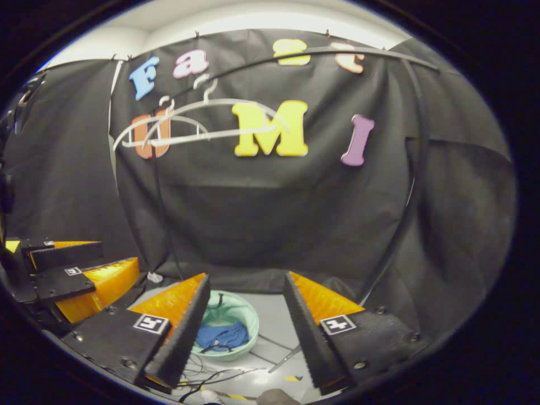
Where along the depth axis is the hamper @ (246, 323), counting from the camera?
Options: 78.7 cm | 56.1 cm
56.1 cm
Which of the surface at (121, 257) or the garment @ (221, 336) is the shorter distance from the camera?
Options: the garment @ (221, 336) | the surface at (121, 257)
the garment @ (221, 336)
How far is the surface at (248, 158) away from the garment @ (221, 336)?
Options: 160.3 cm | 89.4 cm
89.4 cm
